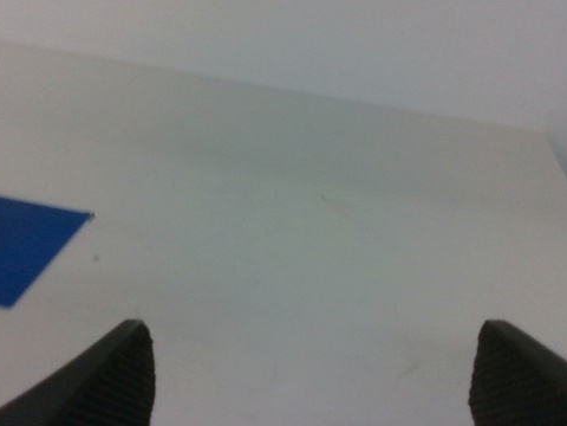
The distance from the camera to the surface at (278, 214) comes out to 0.43 m.
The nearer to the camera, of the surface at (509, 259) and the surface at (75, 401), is the surface at (75, 401).
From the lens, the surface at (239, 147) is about 0.52 m away.
